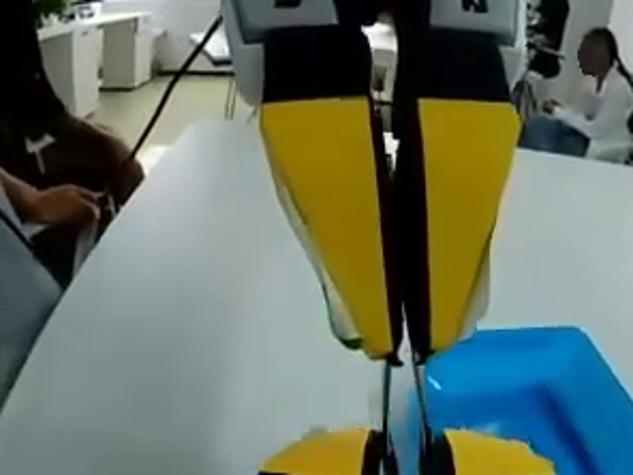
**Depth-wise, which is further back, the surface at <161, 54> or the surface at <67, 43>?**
the surface at <161, 54>

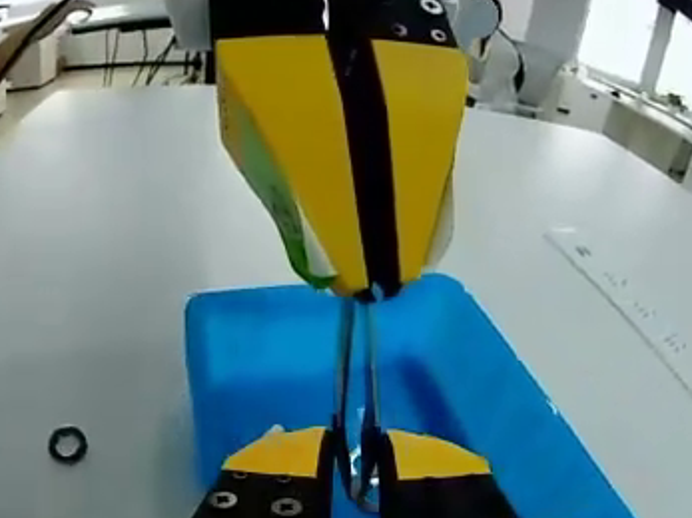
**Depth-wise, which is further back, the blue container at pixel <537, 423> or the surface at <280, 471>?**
the blue container at pixel <537, 423>

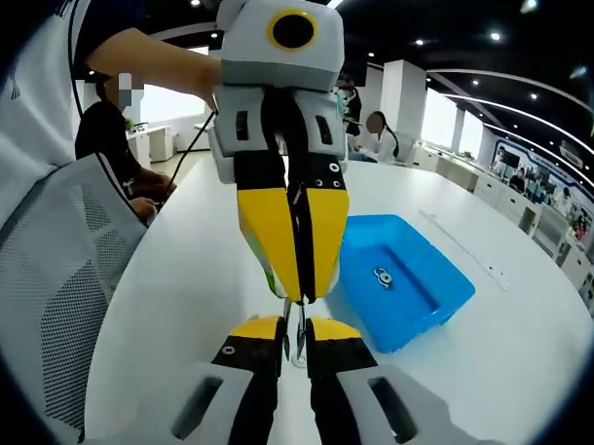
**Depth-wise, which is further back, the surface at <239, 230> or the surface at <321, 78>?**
the surface at <239, 230>

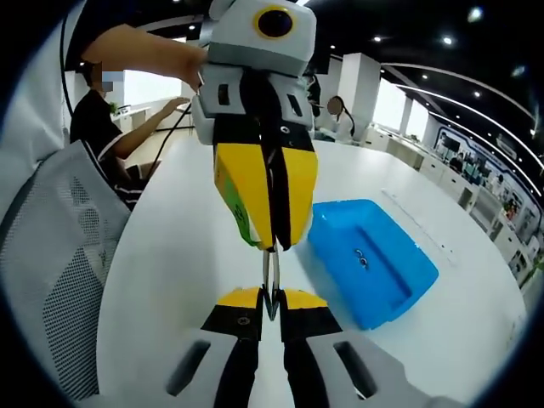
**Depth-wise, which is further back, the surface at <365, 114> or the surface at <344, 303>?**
the surface at <365, 114>

